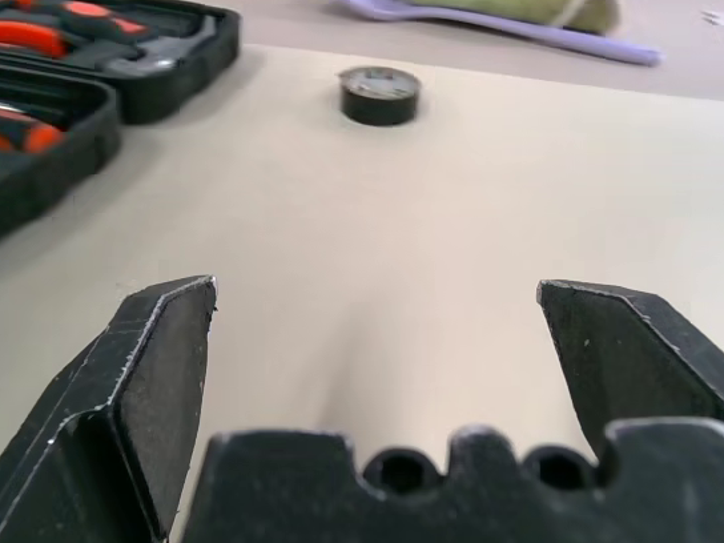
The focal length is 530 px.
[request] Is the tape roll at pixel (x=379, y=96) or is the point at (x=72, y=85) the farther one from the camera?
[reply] the tape roll at pixel (x=379, y=96)
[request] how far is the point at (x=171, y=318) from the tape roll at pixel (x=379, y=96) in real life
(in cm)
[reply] 25.4 centimetres
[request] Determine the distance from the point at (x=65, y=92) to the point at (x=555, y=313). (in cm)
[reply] 26.4 centimetres
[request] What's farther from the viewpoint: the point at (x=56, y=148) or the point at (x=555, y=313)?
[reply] the point at (x=56, y=148)
